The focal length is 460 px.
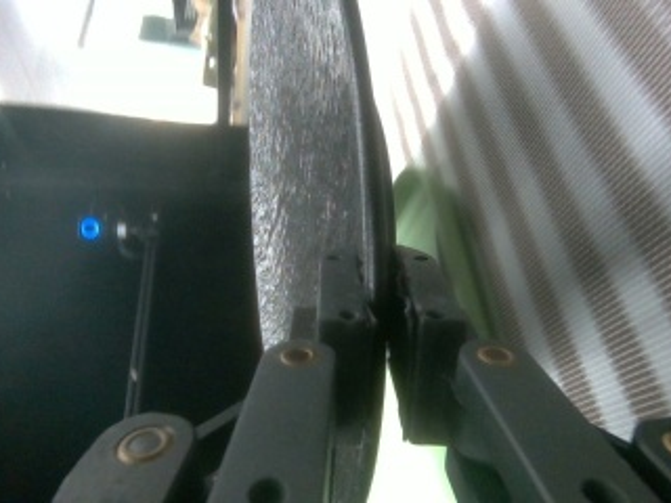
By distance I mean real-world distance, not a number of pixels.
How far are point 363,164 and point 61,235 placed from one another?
166.8 cm

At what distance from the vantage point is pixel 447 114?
22.2 centimetres

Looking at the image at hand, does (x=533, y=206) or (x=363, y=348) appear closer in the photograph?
(x=363, y=348)

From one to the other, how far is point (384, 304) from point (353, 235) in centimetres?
2.8

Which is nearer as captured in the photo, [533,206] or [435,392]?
[435,392]

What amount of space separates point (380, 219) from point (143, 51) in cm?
377.8

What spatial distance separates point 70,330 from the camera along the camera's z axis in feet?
4.740

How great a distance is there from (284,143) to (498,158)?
0.281ft

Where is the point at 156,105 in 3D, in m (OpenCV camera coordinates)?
(-1.274, -1.036, 3.221)

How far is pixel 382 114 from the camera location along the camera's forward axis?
0.321 metres

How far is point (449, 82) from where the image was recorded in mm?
221

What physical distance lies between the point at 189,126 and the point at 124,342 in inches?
29.74

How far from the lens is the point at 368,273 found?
9.6 centimetres

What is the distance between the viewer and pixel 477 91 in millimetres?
196

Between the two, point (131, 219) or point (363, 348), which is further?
point (131, 219)

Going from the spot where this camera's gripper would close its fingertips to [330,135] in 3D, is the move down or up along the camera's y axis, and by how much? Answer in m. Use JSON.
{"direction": "up", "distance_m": 0.039}

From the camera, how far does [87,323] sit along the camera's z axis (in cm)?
146.4

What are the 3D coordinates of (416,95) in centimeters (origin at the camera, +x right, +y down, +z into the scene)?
(4.6, -9.0, 26.2)

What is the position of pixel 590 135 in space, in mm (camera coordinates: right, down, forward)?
(75, -34, 134)

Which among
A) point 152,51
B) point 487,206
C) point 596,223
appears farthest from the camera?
point 152,51

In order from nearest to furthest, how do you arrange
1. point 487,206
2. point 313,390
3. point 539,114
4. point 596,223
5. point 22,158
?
point 313,390, point 596,223, point 539,114, point 487,206, point 22,158

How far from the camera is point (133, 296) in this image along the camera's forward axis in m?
1.523

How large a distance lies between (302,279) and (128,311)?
1500mm

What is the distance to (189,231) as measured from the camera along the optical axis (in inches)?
62.74

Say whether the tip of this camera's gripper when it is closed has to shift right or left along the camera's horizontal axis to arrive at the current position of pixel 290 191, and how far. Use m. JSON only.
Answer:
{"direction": "left", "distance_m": 0.026}

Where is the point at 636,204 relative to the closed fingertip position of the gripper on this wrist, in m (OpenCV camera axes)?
(0.070, -0.019, 0.006)

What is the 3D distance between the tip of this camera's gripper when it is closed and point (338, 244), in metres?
0.025
